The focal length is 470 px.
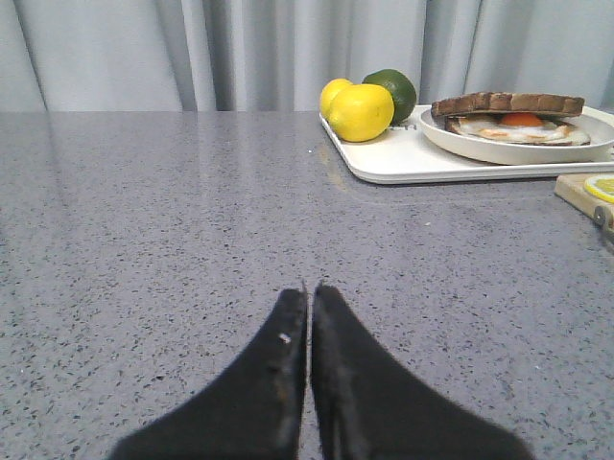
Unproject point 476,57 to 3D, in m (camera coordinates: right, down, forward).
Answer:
(0.248, -0.222, 0.696)

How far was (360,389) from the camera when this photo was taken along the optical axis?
0.071 meters

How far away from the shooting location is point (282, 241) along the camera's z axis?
12.62 inches

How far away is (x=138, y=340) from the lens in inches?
9.04

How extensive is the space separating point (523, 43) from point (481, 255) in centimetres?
57.7

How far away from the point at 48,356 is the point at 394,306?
169 mm

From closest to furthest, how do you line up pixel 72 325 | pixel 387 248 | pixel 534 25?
pixel 72 325, pixel 387 248, pixel 534 25

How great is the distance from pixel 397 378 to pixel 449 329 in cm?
17.0

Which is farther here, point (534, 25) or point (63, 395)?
point (534, 25)

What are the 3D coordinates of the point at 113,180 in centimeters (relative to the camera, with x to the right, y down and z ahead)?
(-17.6, -2.5, 42.8)

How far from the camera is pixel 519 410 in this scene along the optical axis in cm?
19.0

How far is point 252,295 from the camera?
0.262 meters

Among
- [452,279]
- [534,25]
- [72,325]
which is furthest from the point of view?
[534,25]

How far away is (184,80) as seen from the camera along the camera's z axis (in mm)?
693

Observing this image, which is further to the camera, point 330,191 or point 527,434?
point 330,191

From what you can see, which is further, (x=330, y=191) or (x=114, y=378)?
(x=330, y=191)

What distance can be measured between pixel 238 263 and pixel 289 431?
0.768ft

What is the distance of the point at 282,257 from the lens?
0.985 feet

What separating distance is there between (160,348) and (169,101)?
1.720 feet

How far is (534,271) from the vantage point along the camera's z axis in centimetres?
28.0

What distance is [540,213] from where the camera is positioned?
1.187ft

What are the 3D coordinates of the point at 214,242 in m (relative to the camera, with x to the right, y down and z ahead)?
(-0.063, 0.023, 0.319)
